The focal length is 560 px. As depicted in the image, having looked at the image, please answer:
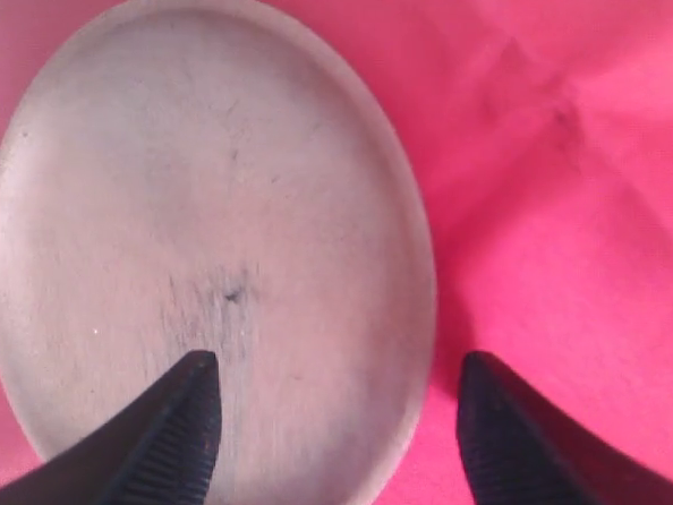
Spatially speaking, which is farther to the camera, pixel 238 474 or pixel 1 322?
pixel 1 322

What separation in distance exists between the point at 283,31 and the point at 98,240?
0.286ft

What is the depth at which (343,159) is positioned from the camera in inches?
5.30

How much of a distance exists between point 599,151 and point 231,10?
94 millimetres

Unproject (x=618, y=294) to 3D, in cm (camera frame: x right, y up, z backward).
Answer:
(5.8, -0.9, -11.5)

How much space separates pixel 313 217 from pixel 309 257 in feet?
0.033

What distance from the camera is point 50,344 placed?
0.182 metres

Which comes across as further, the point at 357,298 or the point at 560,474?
the point at 357,298

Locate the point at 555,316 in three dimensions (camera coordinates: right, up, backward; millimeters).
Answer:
(47, -14, -121)

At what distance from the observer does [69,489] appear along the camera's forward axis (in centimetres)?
6.9

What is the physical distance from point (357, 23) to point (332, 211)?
4.6 cm

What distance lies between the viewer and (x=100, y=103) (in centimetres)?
16.6

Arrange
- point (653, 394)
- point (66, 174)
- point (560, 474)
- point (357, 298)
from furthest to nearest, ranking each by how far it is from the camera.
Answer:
1. point (66, 174)
2. point (357, 298)
3. point (653, 394)
4. point (560, 474)

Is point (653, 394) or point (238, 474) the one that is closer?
point (653, 394)

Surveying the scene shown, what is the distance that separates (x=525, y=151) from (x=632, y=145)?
0.067 ft

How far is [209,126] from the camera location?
0.152m

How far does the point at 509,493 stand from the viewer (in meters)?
0.092

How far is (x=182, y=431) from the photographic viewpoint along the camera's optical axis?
0.095 m

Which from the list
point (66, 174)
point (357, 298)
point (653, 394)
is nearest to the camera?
point (653, 394)

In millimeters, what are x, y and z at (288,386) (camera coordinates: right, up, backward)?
(-12, -35, -146)

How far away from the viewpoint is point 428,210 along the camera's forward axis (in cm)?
13.1

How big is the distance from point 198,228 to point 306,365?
0.161 ft

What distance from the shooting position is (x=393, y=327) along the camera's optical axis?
129 mm
